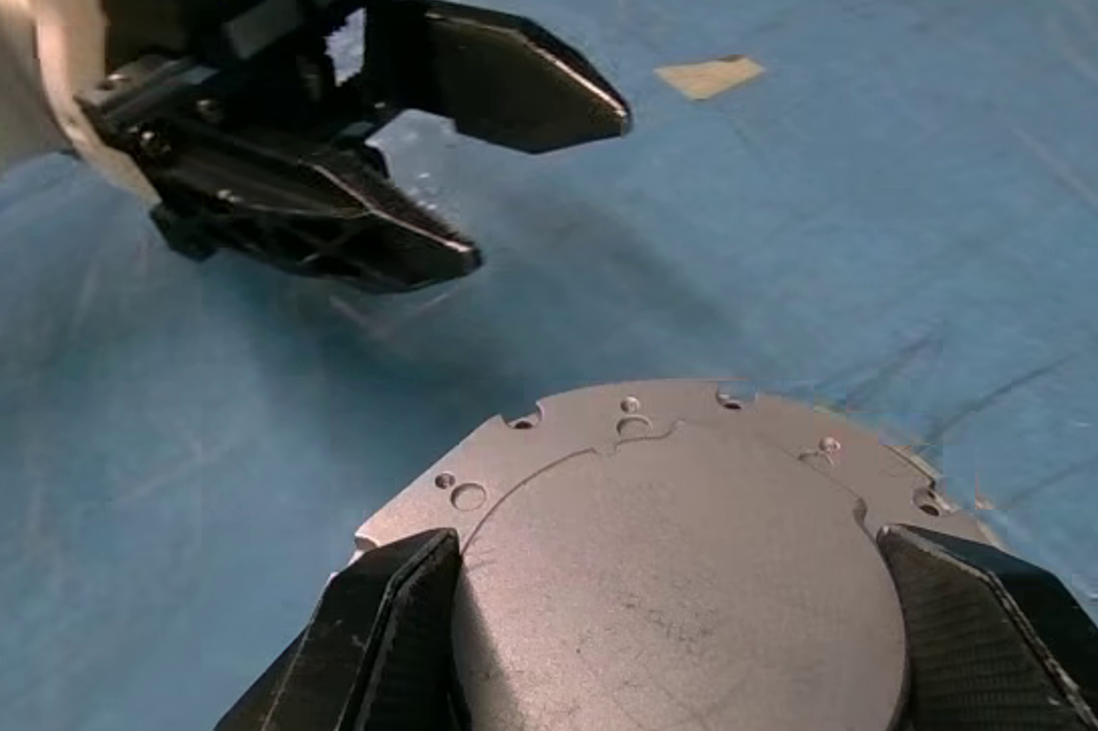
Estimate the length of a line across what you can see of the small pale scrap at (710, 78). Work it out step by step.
True size ≈ 3.1 cm
Opposite edges: (672, 85), (763, 70)
Size in the image = √((763 − 672)² + (85 − 70)²) = 92 px
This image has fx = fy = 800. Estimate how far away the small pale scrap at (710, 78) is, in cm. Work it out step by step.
Depth = focal length × true size / size in the image = 800 × 3.1 / 92 = 27.0 cm
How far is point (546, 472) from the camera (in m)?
0.112
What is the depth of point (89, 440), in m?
0.232
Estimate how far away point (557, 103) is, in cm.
17.4
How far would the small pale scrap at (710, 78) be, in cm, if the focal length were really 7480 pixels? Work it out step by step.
Depth = focal length × true size / size in the image = 7480 × 3.1 / 92 = 252.0 cm
